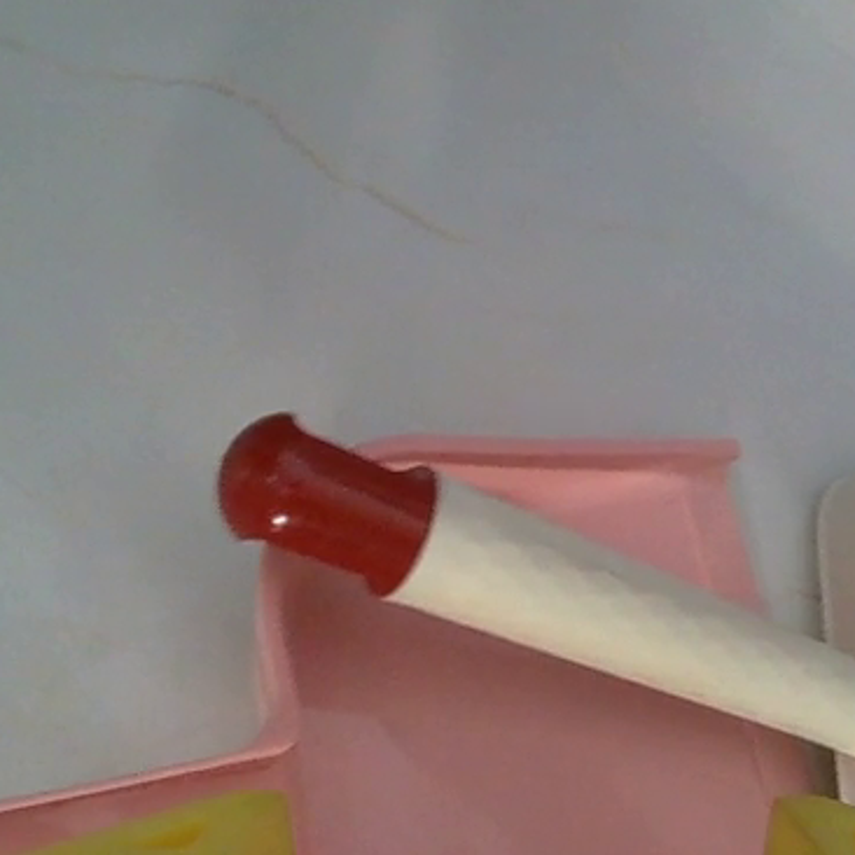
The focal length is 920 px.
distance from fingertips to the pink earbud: not found
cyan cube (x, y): not in this picture
